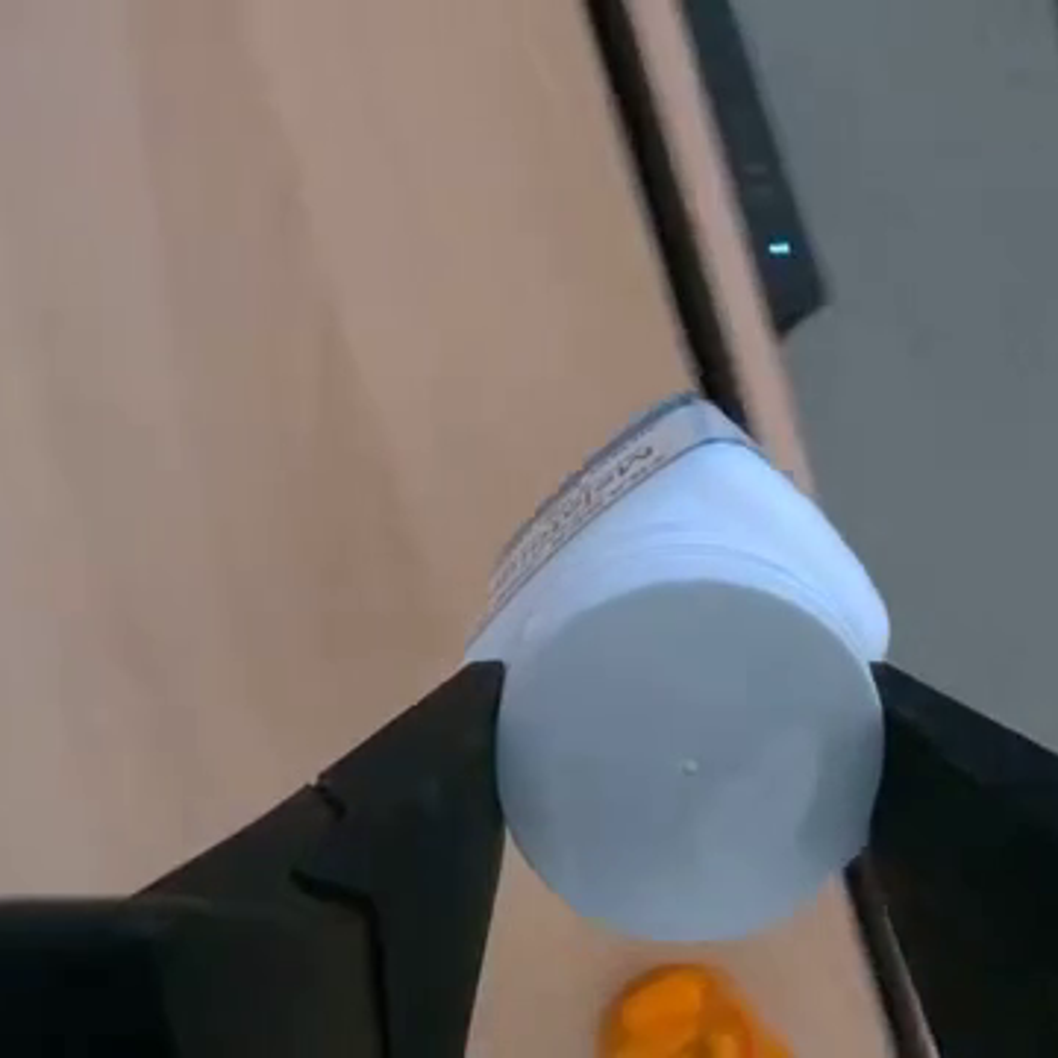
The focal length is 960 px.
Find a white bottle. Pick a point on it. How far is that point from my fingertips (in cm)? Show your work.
Where the fingertips would meet: pixel (692, 701), depth ≈ 10.9 cm
White bottle: pixel (686, 612), depth ≈ 8.8 cm
Forward = object depth − fingertip depth = 8.8 − 10.9 = -2.1 cm
Right of the fingertips ≈ -0.3 cm
Down from the fingertips ≈ -1.2 cm
Straight-line distance = √(forward² + right² + down²) = √((-2.1)² + (-0.3)² + (-1.2)²) = 2.4 cm
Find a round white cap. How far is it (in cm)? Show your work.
Position in the image: (686, 739)
Edge pixels: (689, 583), (689, 938)
Apparent span = 938 − 583 = 355 px
True span ≈ 3.6 cm
Depth = focal length × true span / apparent span = 960 × 3.6 / 355 = 9.7 cm
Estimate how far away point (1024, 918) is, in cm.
7.1
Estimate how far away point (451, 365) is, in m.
0.208
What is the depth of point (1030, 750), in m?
0.082
